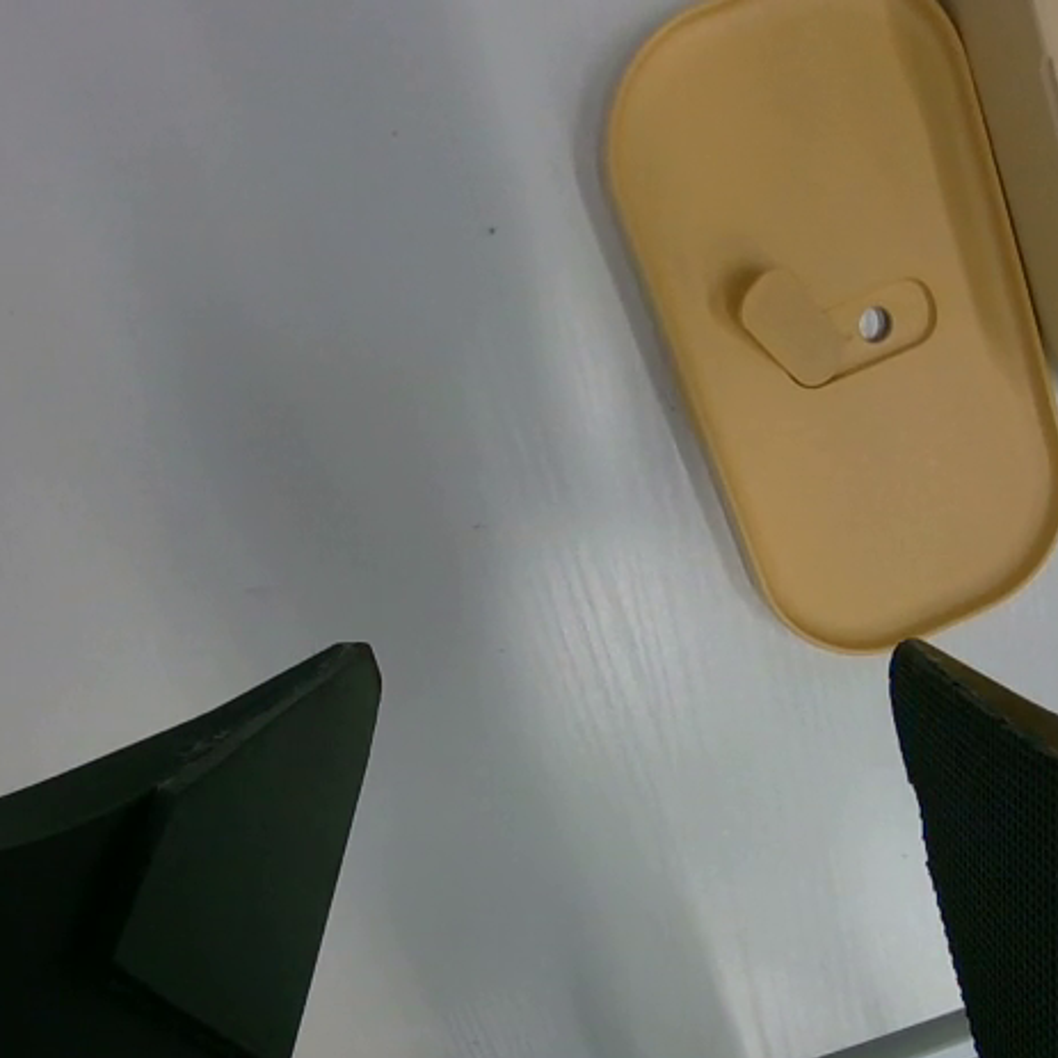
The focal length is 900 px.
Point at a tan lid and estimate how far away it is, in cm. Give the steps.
Location: (807, 195)
Edge pixels: (674, 364), (1016, 257)
Size in pixels = √((1016 - 674)² + (364 - 257)²) = 358 px
True size ≈ 10.2 cm
Distance = focal length · true size / size in pixels = 900 · 10.2 / 358 = 25.6 cm
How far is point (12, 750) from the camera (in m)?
0.25
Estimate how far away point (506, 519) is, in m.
0.25
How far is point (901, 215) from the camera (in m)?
0.24
